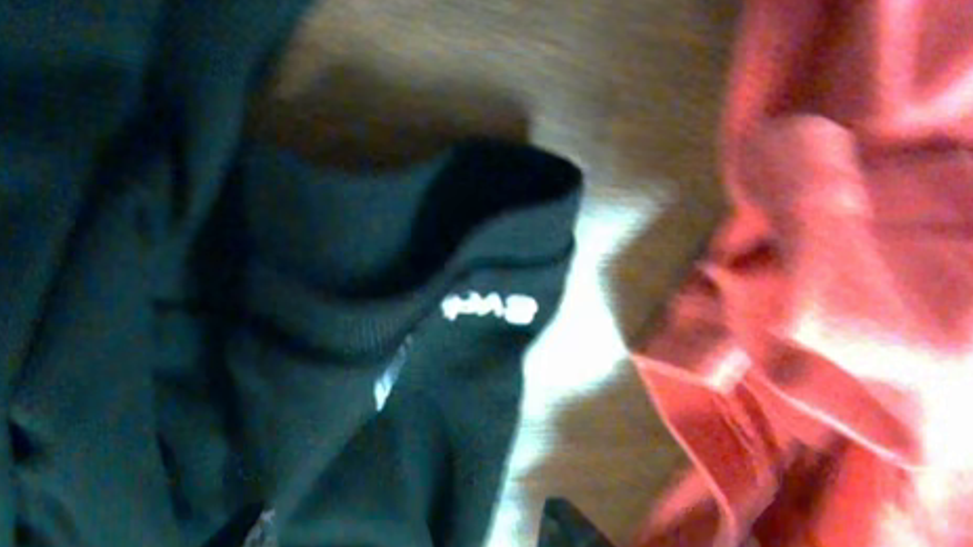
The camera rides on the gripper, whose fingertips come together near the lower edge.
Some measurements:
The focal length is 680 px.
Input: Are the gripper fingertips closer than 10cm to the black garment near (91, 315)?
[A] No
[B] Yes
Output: [B]
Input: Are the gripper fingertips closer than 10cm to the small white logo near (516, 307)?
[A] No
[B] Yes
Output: [B]
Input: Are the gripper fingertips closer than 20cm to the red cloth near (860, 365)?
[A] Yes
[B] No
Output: [A]
